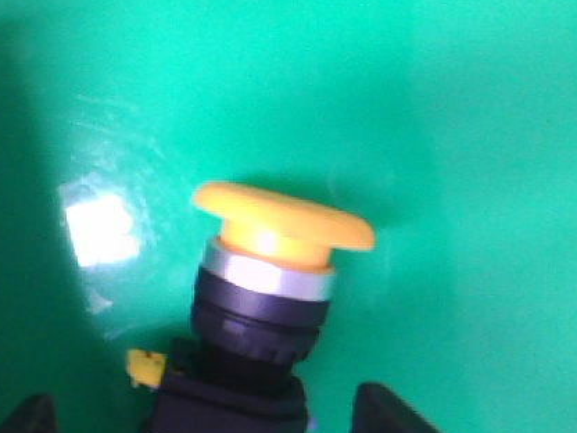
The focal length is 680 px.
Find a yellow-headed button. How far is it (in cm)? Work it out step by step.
Position in the image: (293, 232)
Opposite edges: (273, 262), (290, 197)
Size in pixels = √((290 − 273)² + (262 − 197)²) = 67 px
Real size ≈ 1.3 cm
Distance from the camera = focal length × real size ÷ size in pixels = 680 × 1.3 ÷ 67 = 13.2 cm
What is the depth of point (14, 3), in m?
0.144
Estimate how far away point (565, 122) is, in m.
0.152
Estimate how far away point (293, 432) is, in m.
0.135
